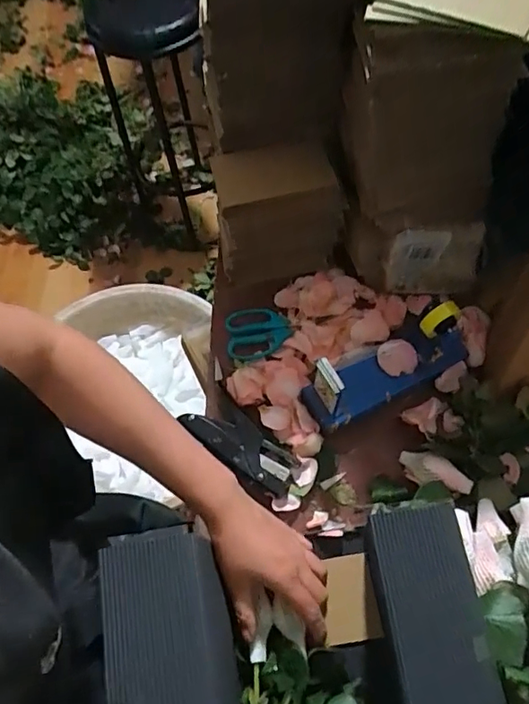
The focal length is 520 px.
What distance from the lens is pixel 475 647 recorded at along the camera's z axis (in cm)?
38.3

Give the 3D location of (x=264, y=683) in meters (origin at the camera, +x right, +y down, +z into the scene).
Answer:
(0.000, 0.313, 0.494)

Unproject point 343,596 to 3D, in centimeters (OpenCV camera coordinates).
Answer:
(8.2, 25.4, 54.5)

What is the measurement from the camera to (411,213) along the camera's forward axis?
0.621m

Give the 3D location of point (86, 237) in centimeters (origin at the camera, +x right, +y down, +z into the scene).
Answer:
(-57.2, -36.8, 168.5)

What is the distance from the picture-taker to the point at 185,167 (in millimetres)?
1816

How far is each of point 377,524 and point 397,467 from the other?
0.640 feet

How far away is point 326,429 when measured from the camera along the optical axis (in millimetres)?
617

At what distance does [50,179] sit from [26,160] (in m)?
0.100

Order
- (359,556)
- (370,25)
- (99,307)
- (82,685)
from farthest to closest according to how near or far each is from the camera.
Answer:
1. (99,307)
2. (359,556)
3. (370,25)
4. (82,685)

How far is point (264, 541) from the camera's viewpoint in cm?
49.2

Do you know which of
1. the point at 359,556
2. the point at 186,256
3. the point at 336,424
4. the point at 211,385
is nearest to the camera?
the point at 359,556

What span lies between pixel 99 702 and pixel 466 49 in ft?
2.007

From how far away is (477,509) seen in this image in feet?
1.830

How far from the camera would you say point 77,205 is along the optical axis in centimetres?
178.3

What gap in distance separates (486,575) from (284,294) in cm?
41.3

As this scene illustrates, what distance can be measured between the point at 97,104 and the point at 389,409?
1.633m

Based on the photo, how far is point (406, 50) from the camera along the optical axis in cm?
46.6

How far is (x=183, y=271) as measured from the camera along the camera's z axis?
5.422 feet

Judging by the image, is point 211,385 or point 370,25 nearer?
point 370,25

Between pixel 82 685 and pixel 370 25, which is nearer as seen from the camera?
pixel 82 685

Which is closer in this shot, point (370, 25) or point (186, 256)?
point (370, 25)

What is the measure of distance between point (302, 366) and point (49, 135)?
5.422 feet
